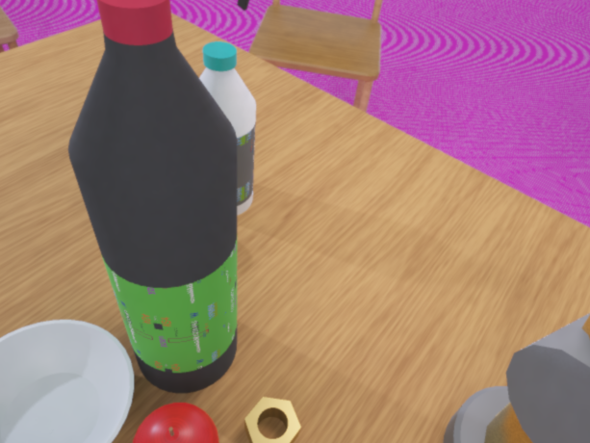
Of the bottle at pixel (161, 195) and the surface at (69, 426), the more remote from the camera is the surface at (69, 426).
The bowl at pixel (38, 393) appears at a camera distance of 39 centimetres.
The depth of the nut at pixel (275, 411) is 39 centimetres.
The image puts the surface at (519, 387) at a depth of 28 centimetres.
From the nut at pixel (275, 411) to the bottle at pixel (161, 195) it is 23 centimetres.
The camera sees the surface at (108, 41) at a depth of 21 centimetres.
